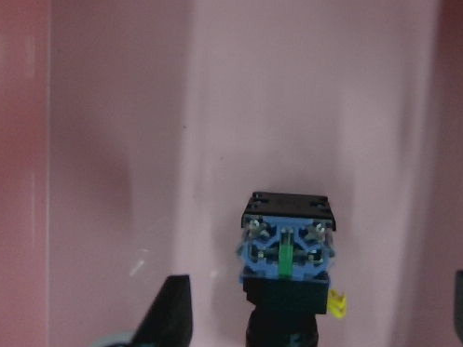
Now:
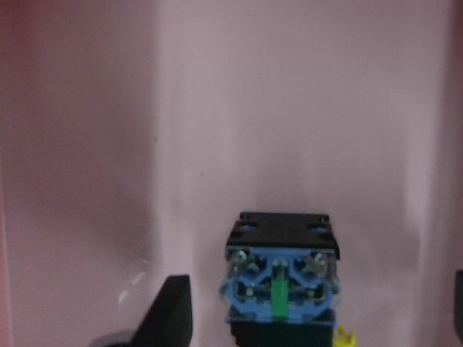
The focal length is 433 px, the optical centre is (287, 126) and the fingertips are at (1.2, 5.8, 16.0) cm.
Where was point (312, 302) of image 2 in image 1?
[312, 264]
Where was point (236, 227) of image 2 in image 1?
[250, 202]
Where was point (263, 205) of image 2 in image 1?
[272, 186]
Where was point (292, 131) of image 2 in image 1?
[300, 125]
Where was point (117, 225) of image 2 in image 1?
[145, 202]
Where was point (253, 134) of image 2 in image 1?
[268, 126]
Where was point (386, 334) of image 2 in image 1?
[371, 300]
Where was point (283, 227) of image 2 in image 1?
[290, 203]
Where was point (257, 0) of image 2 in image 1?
[277, 13]
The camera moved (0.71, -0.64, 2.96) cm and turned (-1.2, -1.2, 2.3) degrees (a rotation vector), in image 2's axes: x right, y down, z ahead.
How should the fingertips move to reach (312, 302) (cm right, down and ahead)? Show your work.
In image 1: (312, 264)
Lens distortion: small
Without the rotation = (312, 264) rotated by (1.2, 1.2, -2.3) degrees = (326, 253)
Shift in y = 253 - 302 = -49 px
Pixels from centre = 253 - 126 = 127 px
Depth = (focal length * move down - pixels from centre * move ahead) / shift = (433 * (-0.64) - 127 * 2.96) / (-49) = (-277.12 - 375.92) / (-49) = -653.04 / (-49) = 13.3 cm
Right of the camera = (x - centre x) * depth / focal length = (312 - 287) * 13.3 / 433 = 0.8 cm
Down from the camera = (y - centre y) * depth / focal length = (302 - 126) * 13.3 / 433 = 5.4 cm
From the fingertips = (right, down, depth) - fingertips = (0.8, 5.4, 13.3) - (1.2, 5.8, 16.0) = (-0.4, -0.4, -2.7) cm
Between the fingers? maybe
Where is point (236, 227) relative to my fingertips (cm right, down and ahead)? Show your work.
In image 1: (250, 202)
Lens distortion: small
Without the rotation = (250, 202) rotated by (1.2, 1.2, -2.3) degrees = (262, 194)
Shift in y = 194 - 227 = -33 px
Pixels from centre = 194 - 126 = 68 px
Depth = (focal length * move down - pixels from centre * move ahead) / shift = (433 * (-0.64) - 68 * 2.96) / (-33) = (-277.12 - 201.28) / (-33) = -478.4 / (-33) = 14.5 cm
Right of the camera = (x - centre x) * depth / focal length = (236 - 287) * 14.5 / 433 = -1.7 cm
Down from the camera = (y - centre y) * depth / focal length = (227 - 126) * 14.5 / 433 = 3.4 cm
From the fingertips = (right, down, depth) - fingertips = (-1.7, 3.4, 14.5) - (1.2, 5.8, 16.0) = (-2.9, -2.4, -1.5) cm
Between the fingers? no
